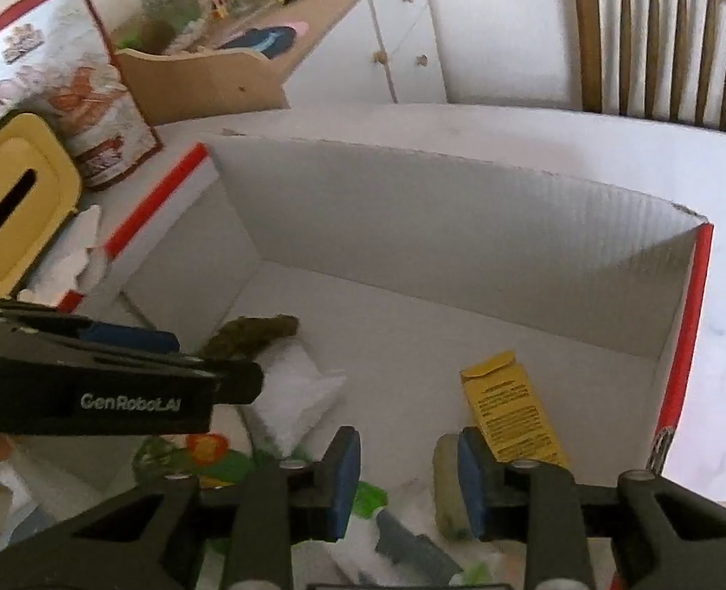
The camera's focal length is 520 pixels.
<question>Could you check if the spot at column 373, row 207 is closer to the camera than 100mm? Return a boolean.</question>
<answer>False</answer>
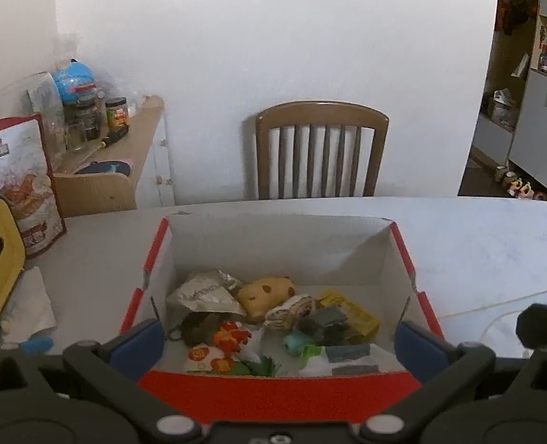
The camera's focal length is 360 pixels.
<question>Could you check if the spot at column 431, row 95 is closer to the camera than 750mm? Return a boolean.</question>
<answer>False</answer>
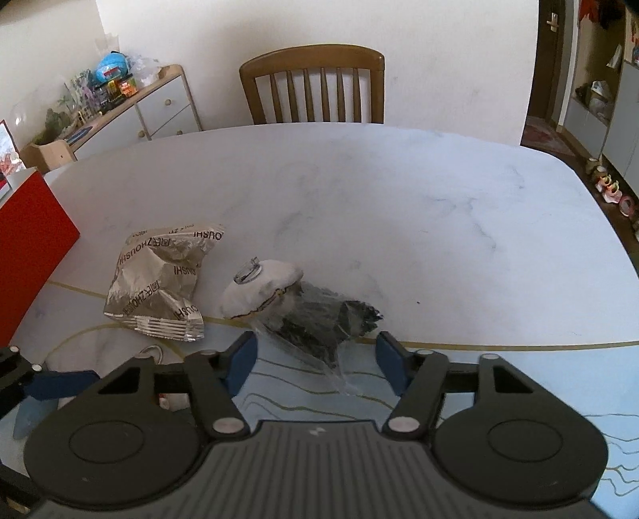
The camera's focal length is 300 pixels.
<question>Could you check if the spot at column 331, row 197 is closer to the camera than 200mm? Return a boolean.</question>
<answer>False</answer>
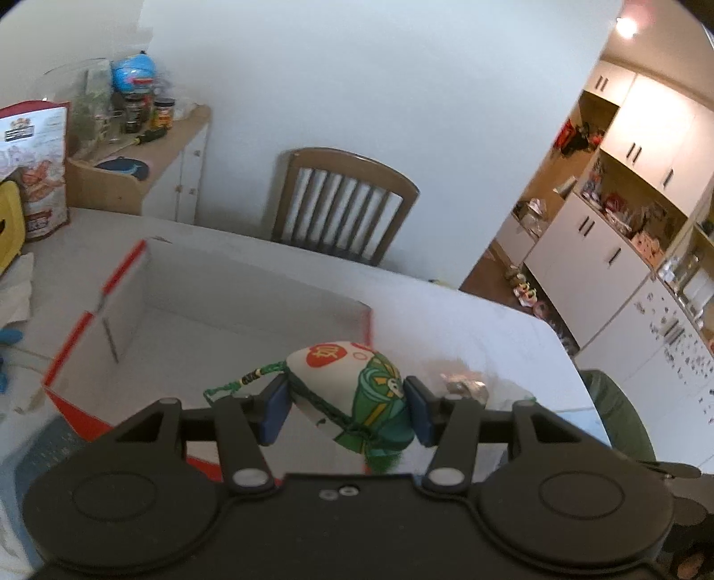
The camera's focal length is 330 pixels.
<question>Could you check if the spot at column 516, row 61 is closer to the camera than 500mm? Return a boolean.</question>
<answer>False</answer>
